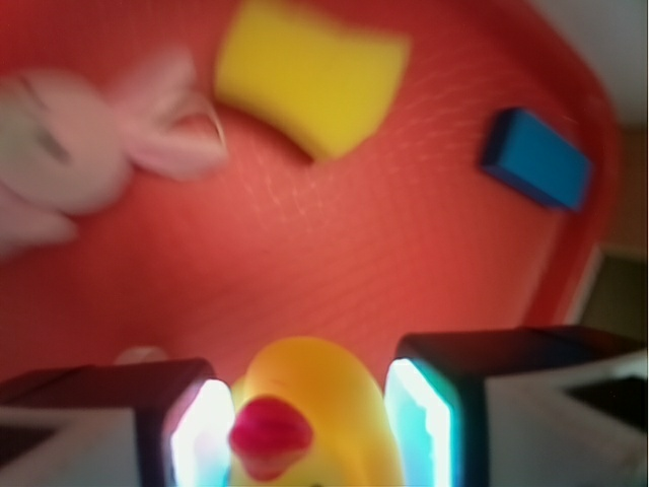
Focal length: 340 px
Prompt: Can you estimate how wide the blue block actually is? Answer in a sentence.
Response: I'd say 3.2 cm.

Prompt: What distance separates the blue block from the camera? Tell me briefly.
Response: 14.7 cm from the camera.

